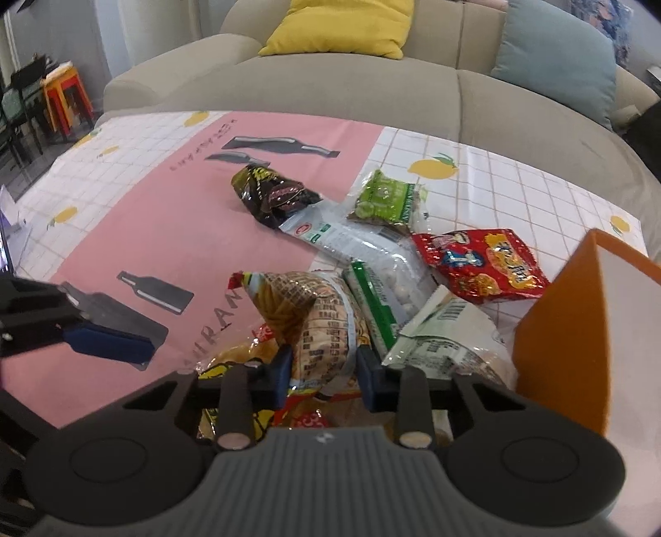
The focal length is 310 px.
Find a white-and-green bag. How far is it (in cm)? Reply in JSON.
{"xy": [446, 335], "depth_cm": 15.9}
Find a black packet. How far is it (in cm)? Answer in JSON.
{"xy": [272, 193], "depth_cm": 28.1}
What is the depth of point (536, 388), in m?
0.143
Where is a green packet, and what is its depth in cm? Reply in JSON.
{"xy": [383, 198], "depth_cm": 26.6}
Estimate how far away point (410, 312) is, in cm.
22.4
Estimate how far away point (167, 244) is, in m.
0.286
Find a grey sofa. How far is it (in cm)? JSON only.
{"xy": [330, 86], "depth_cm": 54.6}
